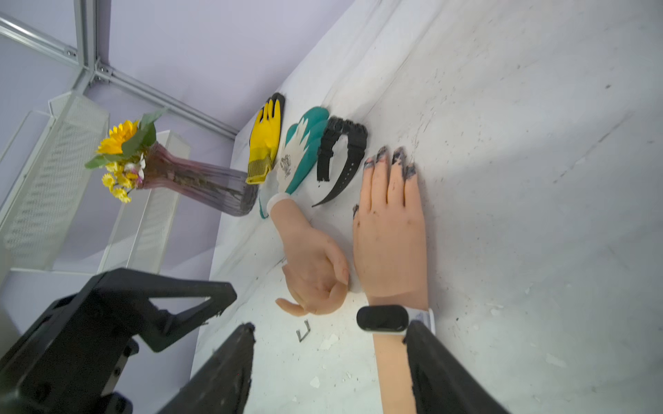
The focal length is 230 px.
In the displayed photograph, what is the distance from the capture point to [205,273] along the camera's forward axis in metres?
0.696

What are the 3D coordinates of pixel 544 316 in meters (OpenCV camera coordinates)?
(0.144, 0.070, 0.153)

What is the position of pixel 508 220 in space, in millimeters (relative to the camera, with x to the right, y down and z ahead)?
(141, 13, 180)

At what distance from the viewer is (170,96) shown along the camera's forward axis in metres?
0.715

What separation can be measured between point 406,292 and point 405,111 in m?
0.197

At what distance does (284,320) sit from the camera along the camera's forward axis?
355 millimetres

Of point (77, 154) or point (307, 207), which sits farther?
point (77, 154)

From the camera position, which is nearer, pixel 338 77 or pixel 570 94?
pixel 570 94

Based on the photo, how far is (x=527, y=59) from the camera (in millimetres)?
199

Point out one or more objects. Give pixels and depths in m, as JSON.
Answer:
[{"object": "watch", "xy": [384, 318], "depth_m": 0.181}]

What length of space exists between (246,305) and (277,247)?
0.133m

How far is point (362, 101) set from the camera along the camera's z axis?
0.349m

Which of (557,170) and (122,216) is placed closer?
(557,170)

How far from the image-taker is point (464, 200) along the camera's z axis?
0.208m

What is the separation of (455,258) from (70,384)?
261mm

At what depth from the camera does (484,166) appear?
20.3cm

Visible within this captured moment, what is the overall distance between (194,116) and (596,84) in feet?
2.909

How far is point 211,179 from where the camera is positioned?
1.677 feet
